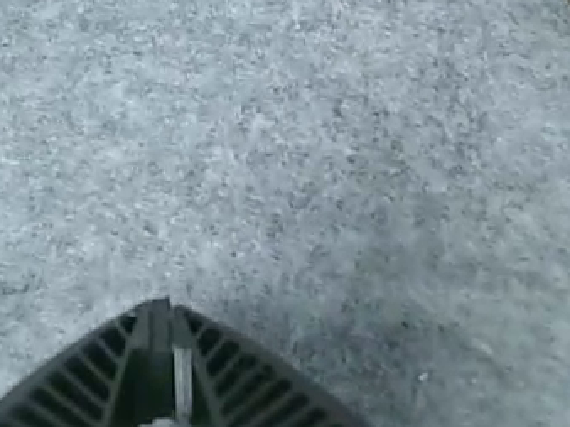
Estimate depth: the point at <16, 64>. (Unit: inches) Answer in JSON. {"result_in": 7.9}
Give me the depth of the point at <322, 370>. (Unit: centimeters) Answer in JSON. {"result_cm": 18.3}
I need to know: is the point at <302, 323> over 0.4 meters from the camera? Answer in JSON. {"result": false}
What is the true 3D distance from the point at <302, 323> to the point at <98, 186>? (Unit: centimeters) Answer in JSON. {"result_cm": 6.2}
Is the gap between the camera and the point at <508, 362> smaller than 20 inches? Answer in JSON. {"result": true}
